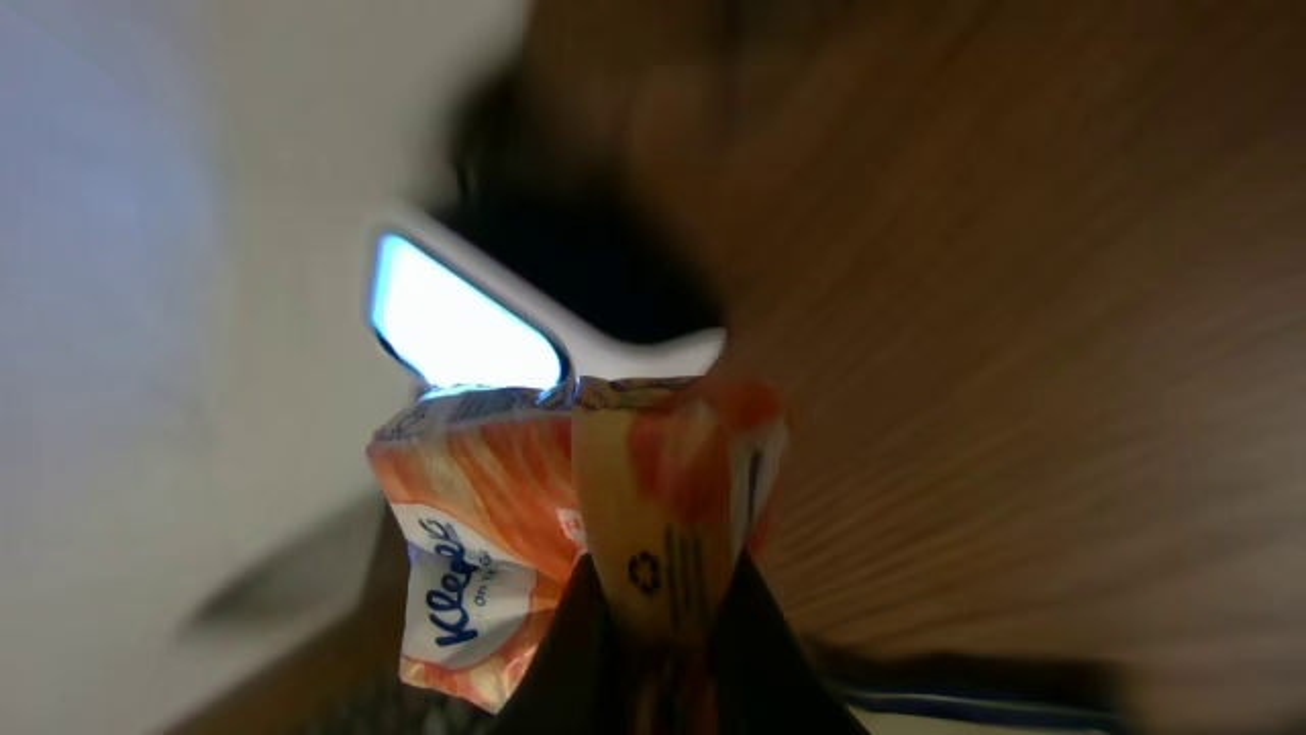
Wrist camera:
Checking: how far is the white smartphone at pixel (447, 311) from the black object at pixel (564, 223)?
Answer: 85 mm.
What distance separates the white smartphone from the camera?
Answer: 246 mm.
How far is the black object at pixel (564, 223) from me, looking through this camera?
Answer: 308 mm.
